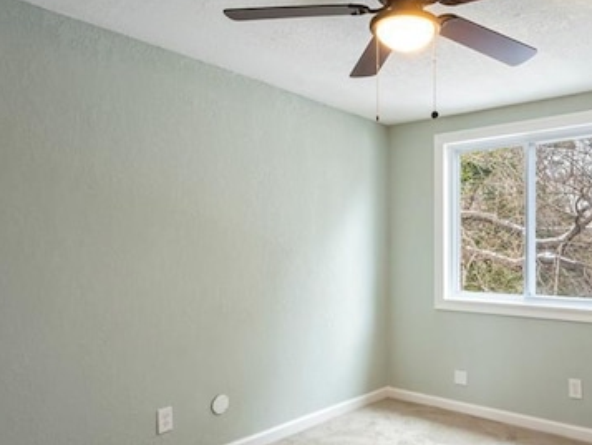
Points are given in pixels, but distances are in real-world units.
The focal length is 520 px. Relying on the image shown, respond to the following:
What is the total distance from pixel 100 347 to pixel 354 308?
6.21 ft

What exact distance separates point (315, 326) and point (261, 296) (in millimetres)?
545

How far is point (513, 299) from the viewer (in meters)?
3.57

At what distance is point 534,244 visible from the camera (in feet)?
11.4

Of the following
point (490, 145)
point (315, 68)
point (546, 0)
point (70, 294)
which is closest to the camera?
point (546, 0)

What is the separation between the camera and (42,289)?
244 cm

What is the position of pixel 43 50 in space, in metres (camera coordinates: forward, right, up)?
(2.51, -1.06, 0.73)

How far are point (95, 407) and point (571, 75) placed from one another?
3072mm

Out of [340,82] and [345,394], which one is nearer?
[340,82]

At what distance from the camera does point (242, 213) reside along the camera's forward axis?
3.22m

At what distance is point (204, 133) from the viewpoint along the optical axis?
306cm

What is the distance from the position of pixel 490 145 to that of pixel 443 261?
934 mm

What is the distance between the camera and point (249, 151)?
3.27 meters

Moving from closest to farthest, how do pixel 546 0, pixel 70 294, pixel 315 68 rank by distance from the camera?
pixel 546 0 → pixel 70 294 → pixel 315 68

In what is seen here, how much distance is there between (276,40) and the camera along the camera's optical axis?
2646 mm

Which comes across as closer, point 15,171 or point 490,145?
point 15,171

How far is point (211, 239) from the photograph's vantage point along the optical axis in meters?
3.06

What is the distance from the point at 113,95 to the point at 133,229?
0.65 meters

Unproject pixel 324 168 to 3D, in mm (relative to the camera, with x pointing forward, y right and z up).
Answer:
(3727, 214, 374)

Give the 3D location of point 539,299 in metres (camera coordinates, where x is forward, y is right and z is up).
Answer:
(3.41, 1.72, -0.54)

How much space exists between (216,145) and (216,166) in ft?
0.40

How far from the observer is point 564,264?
10.9ft

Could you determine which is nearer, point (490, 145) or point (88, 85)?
point (88, 85)
